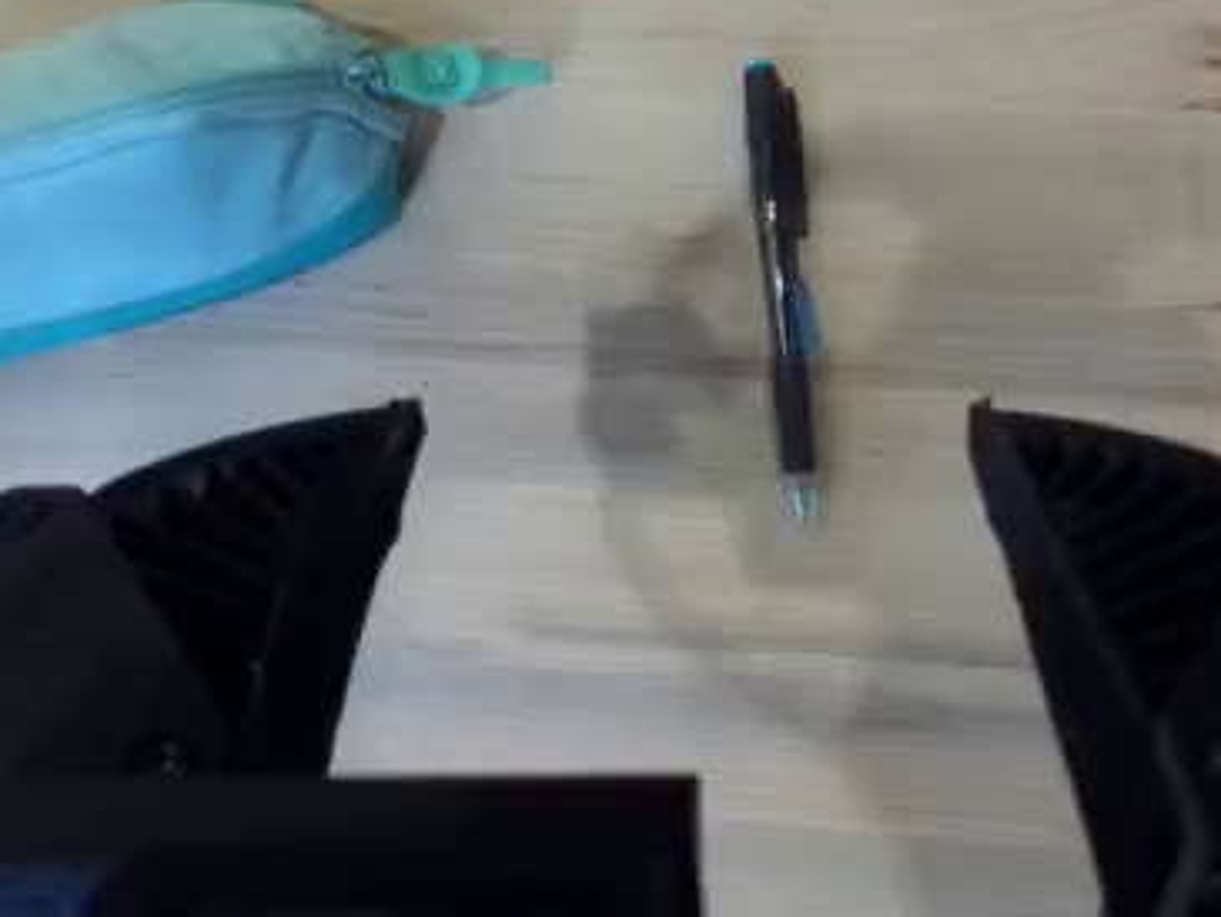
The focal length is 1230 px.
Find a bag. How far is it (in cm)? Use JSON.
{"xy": [138, 169], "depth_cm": 31.5}
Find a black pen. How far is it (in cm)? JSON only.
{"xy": [771, 102], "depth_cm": 37.7}
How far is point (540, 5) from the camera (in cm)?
38.9
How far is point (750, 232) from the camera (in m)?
0.390
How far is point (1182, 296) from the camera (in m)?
0.383
